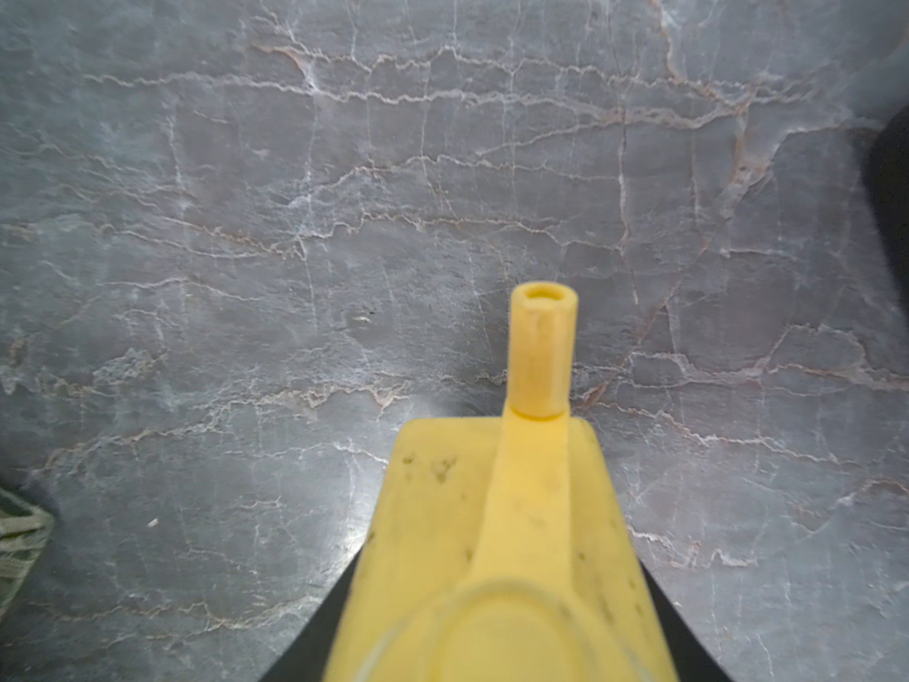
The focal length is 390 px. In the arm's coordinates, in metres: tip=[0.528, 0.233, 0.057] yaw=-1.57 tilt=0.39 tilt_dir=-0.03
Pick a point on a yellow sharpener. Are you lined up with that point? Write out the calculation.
Yellow sharpener: at (562, 615)
Going straight down, the gripper lands at: (502, 488)
Offset right in the picture ~ 0.007 m
Offset up in the picture ~ 0.019 m (measured in the arm's xy plane; from this camera angle, the point appears below the landing spot)
Picture right, in the arm's axes = (cos(yaw), sin(yaw)) = (cos(-1.57), sin(-1.57)) = (0.001, -1.000)
Picture up, in the arm's axes = (-sin(yaw), cos(yaw)) = (1.000, 0.001)
Move = offset right * picture right + offset up * picture up = 0.007 * (0.001, -1.000) + 0.019 * (1.000, 0.001) = (0.019, -0.007) m
Target = tip + move = (0.528, 0.233) + (0.019, -0.007) = (0.547, 0.226) m
Distance to move = sqrt(0.019**2 + (-0.007)**2) = 0.02025 m
Lined up (within 0.02 m)? 0.02025 >= 0.02, so no
